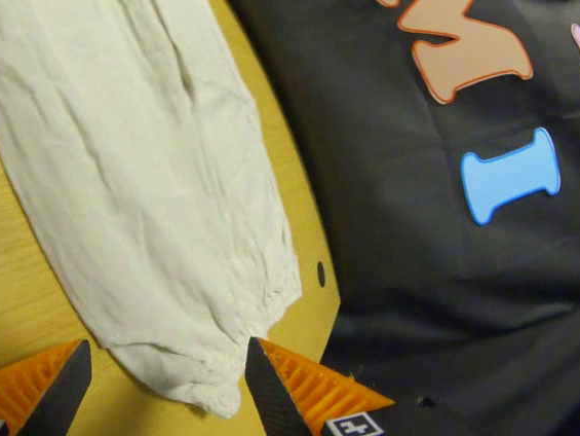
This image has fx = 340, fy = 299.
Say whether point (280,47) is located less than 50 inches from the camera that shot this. yes
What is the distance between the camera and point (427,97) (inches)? About 23 inches from the camera.
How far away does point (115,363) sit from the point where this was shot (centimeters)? That's 16 centimeters.
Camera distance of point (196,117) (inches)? I'd estimate 12 inches.
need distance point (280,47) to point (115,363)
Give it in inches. It's about 28 inches.
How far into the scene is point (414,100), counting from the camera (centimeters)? Its depth is about 60 centimeters.
